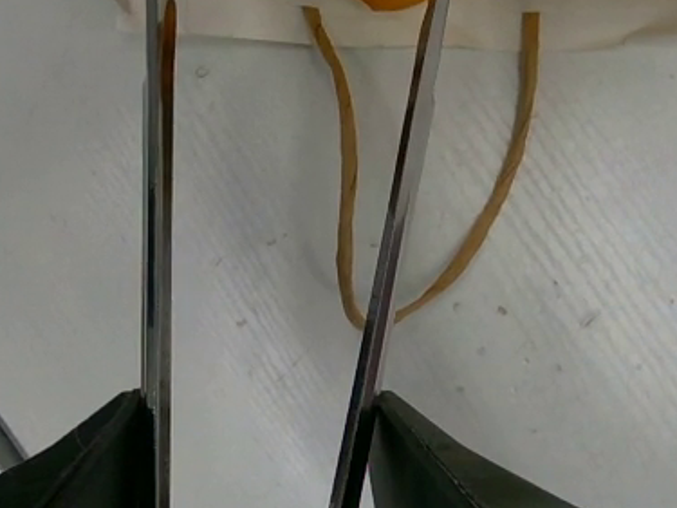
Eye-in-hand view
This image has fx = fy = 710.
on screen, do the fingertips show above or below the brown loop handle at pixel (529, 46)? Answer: below
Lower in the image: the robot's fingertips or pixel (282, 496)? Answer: pixel (282, 496)
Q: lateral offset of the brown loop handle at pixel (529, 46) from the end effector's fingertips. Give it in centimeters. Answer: 8.7cm right
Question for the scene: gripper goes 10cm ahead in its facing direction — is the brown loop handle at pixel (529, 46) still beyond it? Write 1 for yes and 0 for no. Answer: 1
